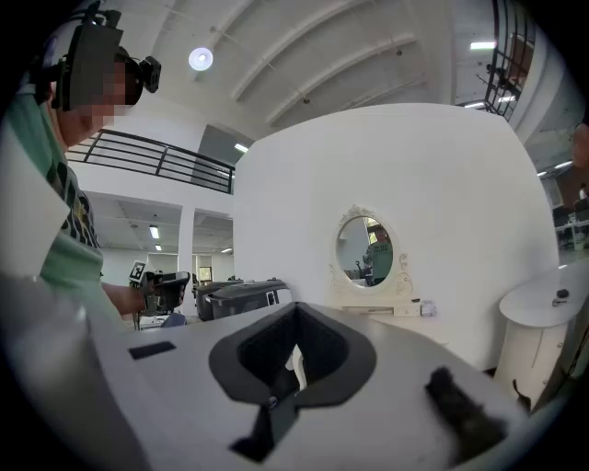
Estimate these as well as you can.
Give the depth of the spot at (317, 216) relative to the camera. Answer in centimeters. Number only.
136.0
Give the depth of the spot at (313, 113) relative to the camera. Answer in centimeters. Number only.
395.8
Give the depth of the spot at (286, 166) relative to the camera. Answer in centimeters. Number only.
175.7
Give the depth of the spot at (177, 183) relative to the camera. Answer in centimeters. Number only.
193.0
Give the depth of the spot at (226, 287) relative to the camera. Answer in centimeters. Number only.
109.5
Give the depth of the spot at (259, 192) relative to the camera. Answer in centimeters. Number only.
211.4
